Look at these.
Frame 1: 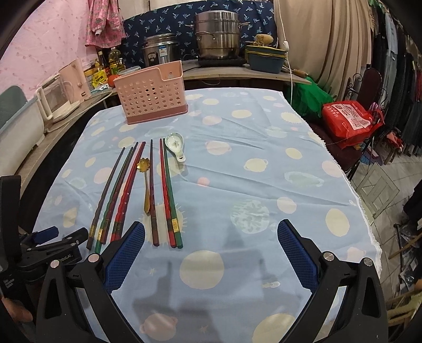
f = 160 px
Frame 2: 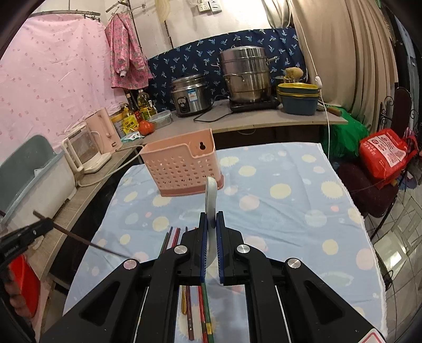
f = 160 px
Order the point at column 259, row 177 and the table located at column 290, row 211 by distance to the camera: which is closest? The table located at column 290, row 211
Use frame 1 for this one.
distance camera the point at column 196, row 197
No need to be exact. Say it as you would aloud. Twenty-three centimetres
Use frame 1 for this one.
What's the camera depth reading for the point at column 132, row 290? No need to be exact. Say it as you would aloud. Fourteen centimetres
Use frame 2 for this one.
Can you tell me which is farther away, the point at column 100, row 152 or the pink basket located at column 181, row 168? The point at column 100, row 152
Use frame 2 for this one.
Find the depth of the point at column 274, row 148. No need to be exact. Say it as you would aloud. Fifty-two centimetres
